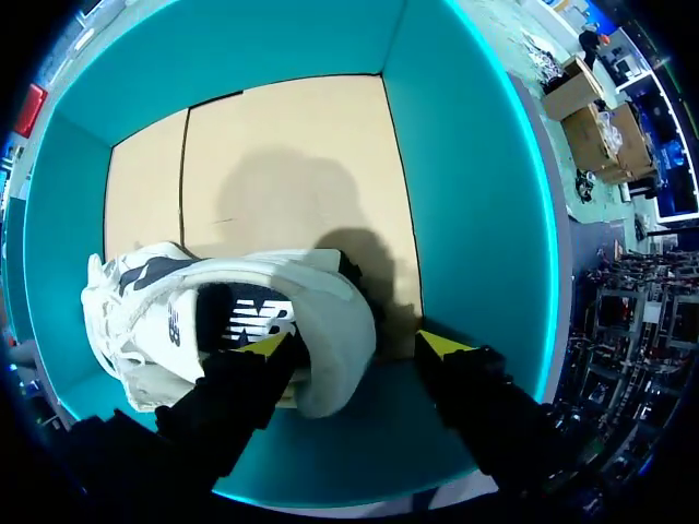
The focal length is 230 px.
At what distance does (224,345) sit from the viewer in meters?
0.131

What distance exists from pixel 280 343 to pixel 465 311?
104 millimetres

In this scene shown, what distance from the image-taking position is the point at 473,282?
11.3 cm

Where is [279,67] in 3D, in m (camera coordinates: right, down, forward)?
(-0.070, -0.172, 0.157)

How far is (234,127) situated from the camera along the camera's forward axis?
17.5 cm

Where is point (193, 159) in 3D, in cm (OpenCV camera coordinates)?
(-15.4, -8.8, 17.0)

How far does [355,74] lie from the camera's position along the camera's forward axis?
0.620 feet

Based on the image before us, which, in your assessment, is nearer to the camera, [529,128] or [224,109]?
[529,128]

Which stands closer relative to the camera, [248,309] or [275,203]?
[248,309]

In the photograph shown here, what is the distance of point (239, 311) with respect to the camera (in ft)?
0.440

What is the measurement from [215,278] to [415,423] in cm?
13.1

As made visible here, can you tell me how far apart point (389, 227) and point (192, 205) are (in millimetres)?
179

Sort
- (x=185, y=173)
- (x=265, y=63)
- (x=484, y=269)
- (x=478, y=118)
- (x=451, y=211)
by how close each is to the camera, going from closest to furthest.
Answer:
(x=478, y=118) → (x=484, y=269) → (x=451, y=211) → (x=265, y=63) → (x=185, y=173)

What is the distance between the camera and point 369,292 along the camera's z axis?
0.188 metres

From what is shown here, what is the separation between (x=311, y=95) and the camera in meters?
0.184

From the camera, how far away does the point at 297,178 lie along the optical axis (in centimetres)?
18.3

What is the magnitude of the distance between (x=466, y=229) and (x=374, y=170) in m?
0.104

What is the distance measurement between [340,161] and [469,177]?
11.5cm

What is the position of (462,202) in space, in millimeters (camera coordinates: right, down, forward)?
(59, -27, 115)

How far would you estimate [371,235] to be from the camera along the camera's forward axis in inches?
7.44

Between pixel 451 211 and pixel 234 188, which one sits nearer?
pixel 451 211

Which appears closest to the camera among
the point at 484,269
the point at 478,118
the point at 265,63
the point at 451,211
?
the point at 478,118

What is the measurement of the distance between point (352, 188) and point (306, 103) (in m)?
0.098
